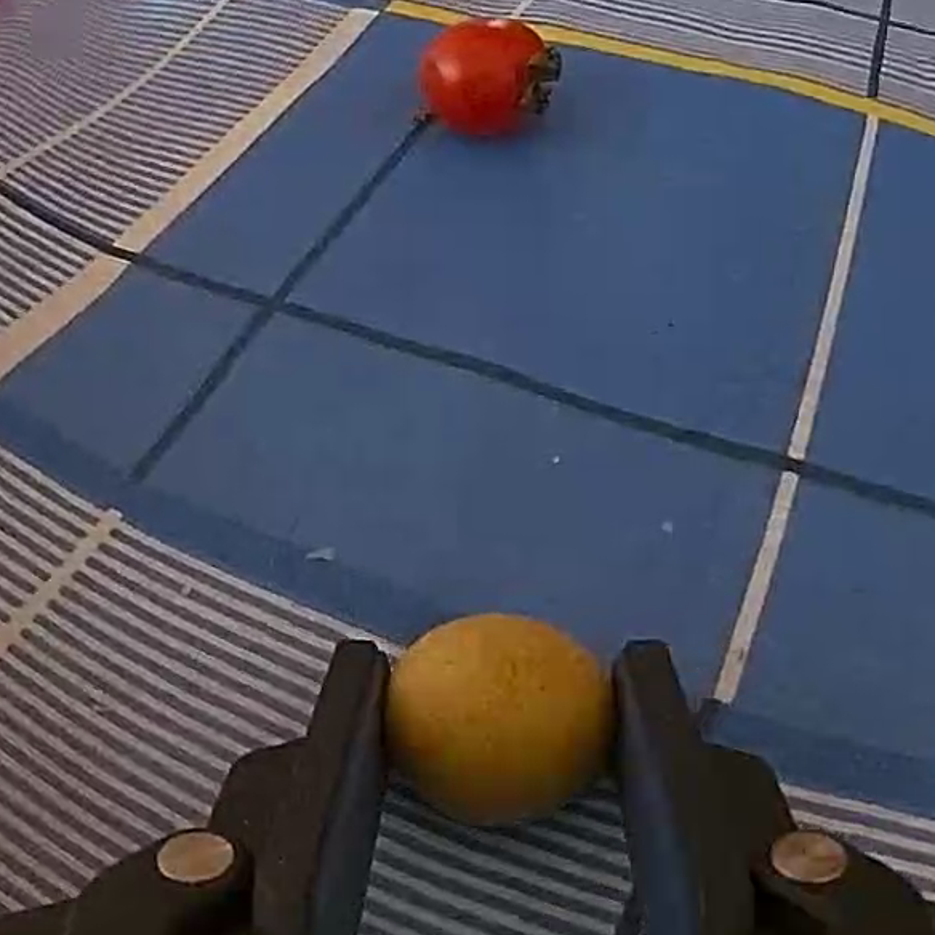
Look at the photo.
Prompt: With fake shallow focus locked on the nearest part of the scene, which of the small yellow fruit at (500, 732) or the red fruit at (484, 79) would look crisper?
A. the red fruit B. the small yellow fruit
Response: B

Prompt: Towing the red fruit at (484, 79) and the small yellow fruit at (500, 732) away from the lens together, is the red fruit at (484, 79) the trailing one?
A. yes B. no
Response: B

